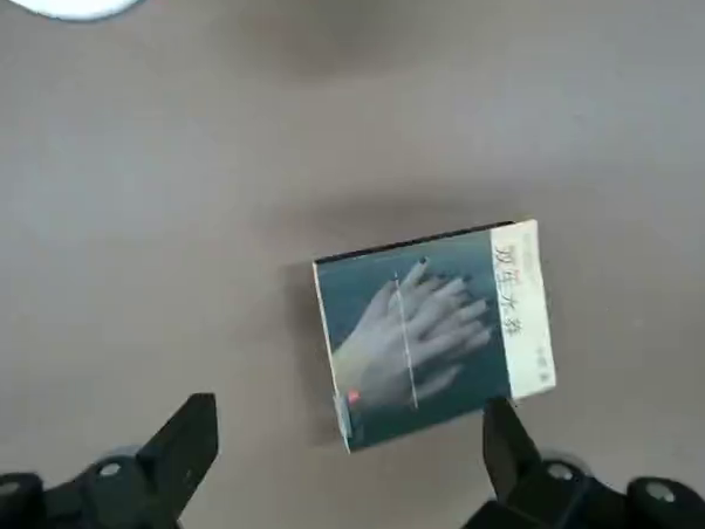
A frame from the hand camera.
measured fingertip distance to the book at <436, 321>: 248 millimetres
